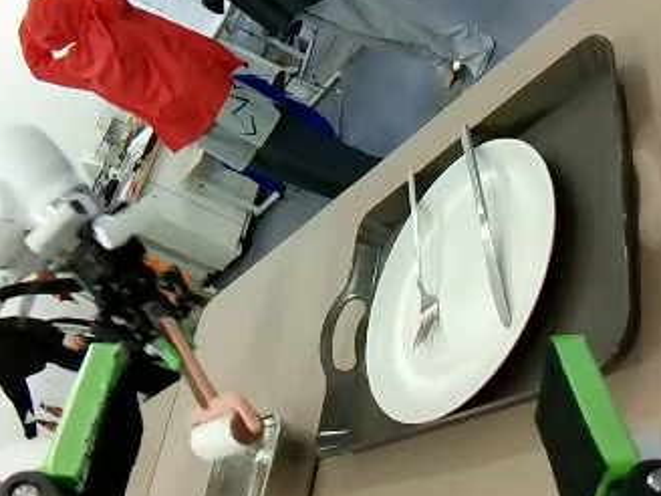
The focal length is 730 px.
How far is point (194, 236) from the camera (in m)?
4.59
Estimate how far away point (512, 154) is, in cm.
61.6
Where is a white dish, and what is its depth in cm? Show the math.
Pixel: (422, 382)
Opposite edges: (393, 418), (529, 146)
Size in pixels = sqrt((529 - 393)^2 + (418 - 146)^2) = 304 px
Physical size ≈ 25.3 cm
Depth = focal length * physical size / size in pixels = 730 * 25.3 / 304 = 60.8 cm
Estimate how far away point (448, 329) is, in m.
0.59
